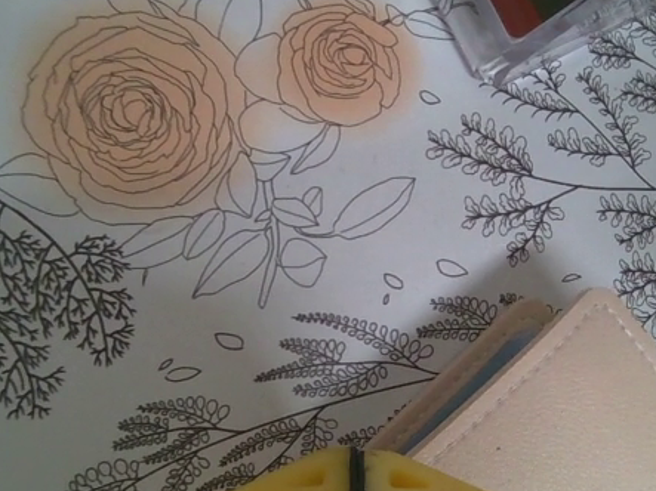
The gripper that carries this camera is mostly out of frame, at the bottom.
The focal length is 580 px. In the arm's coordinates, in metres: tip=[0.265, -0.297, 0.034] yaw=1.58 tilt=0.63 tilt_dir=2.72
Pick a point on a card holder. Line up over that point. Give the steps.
Card holder: at (569, 419)
Spot straight below the gripper: (328, 457)
Offset right in the picture ≈ 0.039 m
Offset up in the picture ≈ 0.007 m
Picture right, in the arm's axes = (cos(yaw), sin(yaw)) = (cos(1.58), sin(1.58)) = (-0.009, 1.000)
Picture up, in the arm's axes = (-sin(yaw), cos(yaw)) = (-1.000, -0.009)
Move = offset right × picture right + offset up × picture up = 0.039 × (-0.009, 1.000) + 0.007 × (-1.000, -0.009) = (-0.007, 0.039) m
Target = tip + move = (0.265, -0.297) + (-0.007, 0.039) = (0.258, -0.258) m
Length of the move = √((-0.007)² + 0.039²) = 0.040 m
Lined up before the move (within 0.02 m)? 0.040 ≥ 0.02, so no
